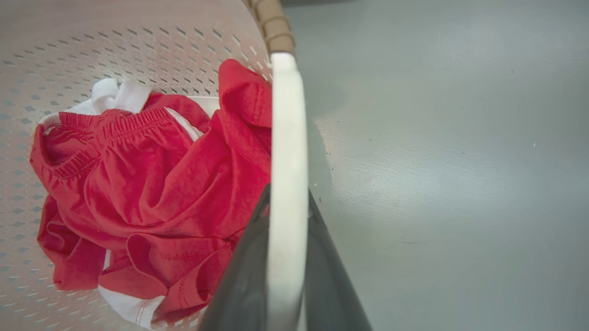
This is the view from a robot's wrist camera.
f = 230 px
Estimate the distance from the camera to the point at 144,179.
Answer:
about 17.5 cm
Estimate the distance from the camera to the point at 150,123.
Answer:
about 17.6 cm
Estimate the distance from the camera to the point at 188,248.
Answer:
about 16.8 cm
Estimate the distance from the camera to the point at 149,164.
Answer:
about 17.6 cm
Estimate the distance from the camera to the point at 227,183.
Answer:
about 17.5 cm
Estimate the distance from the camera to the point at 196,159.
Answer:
about 16.6 cm
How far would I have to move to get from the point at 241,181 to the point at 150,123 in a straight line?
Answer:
about 8.5 cm
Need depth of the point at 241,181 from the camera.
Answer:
about 17.0 cm
